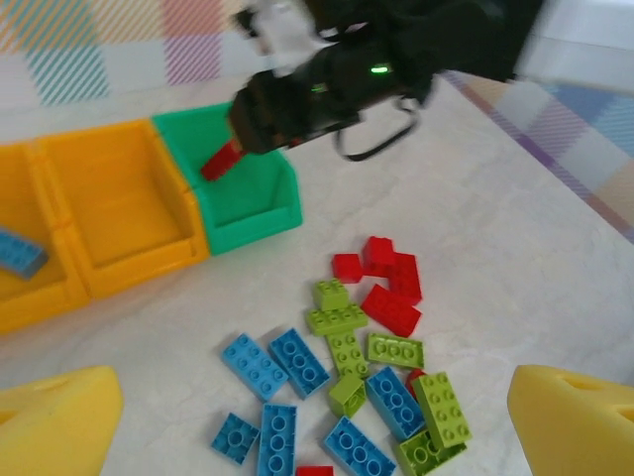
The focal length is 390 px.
### A vertical partition drawn in the image halfway between the blue brick at (289,349) and the lime green brick at (448,426) splits the picture in two. Which part holds the lime green brick at (448,426): right or left?
right

### Which side should I shove the lime green brick at (448,426) from, left or right, so it slides out of the frame across the more distant side edge?
right

### If this photo were flipped upside down, would the lime green brick at (448,426) appear above the red lego at (383,306)?
yes

